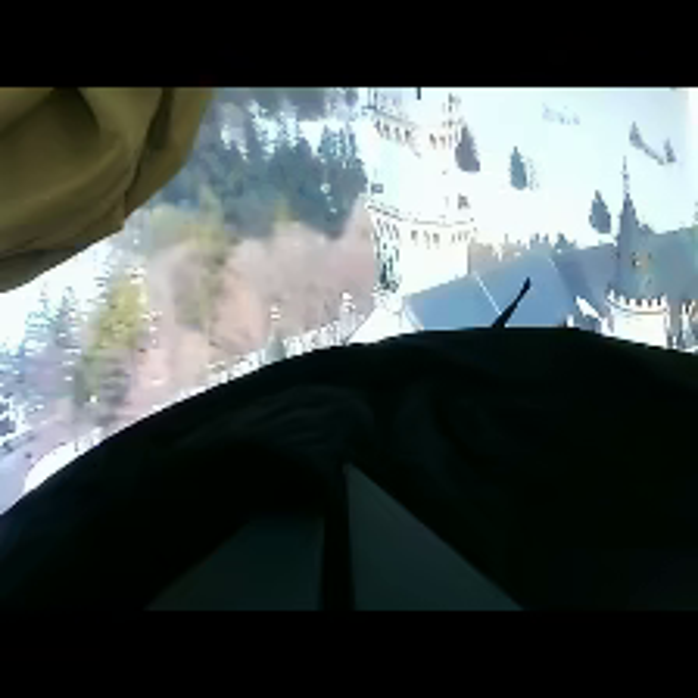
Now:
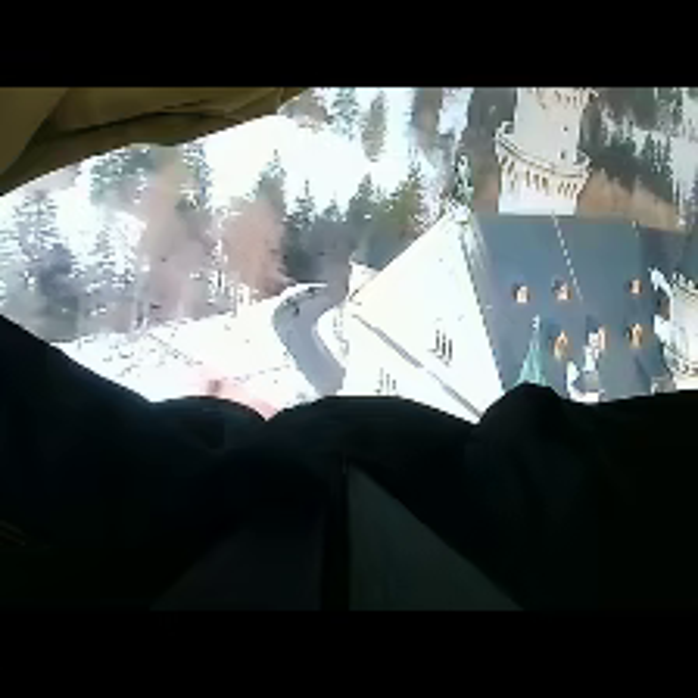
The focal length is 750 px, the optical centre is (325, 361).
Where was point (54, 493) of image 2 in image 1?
out of view
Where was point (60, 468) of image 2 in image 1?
out of view
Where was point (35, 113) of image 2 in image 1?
out of view
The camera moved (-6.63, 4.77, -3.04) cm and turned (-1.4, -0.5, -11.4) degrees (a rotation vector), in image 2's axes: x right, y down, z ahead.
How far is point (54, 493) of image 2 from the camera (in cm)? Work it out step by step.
In image 1: out of view, so can't triangulate
Depth by eye: about 39.3 cm
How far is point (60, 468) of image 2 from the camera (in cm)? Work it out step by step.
In image 1: out of view, so can't triangulate
Depth by eye: about 39.3 cm
